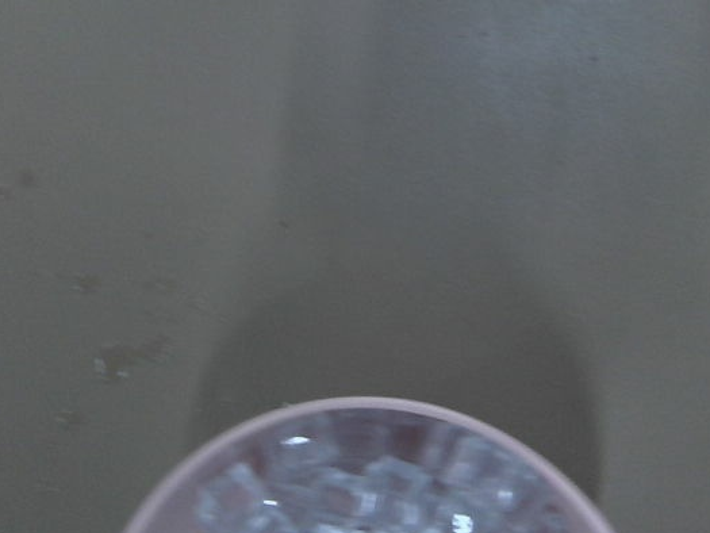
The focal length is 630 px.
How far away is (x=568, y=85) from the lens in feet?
0.989

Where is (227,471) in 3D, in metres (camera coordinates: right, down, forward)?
(-0.053, 0.086, 0.270)

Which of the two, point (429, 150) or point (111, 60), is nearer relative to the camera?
point (429, 150)

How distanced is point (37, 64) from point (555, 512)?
0.345m

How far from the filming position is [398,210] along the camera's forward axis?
0.315 m

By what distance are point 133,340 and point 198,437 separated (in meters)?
0.062

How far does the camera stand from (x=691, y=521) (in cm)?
29.1

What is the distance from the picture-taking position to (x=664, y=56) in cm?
29.4

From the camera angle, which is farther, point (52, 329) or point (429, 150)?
point (52, 329)

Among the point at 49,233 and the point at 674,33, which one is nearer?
the point at 674,33

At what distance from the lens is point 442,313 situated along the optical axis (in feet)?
1.020

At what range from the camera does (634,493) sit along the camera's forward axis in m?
0.295

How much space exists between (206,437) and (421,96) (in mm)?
207

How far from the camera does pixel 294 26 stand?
1.070ft

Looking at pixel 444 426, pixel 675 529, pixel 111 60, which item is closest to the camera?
pixel 444 426

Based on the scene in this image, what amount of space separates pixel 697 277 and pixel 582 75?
11.3 centimetres

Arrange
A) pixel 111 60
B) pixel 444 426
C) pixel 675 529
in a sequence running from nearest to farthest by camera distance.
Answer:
pixel 444 426 < pixel 675 529 < pixel 111 60

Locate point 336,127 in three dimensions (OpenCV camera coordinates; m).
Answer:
(-0.010, -0.072, 0.321)

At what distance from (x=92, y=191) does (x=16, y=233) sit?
50mm

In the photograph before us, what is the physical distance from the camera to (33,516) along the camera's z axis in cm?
34.7

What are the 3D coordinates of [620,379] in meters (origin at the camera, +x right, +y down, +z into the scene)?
(0.127, 0.054, 0.297)

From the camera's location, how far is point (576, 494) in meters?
0.207

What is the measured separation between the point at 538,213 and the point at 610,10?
0.348 ft
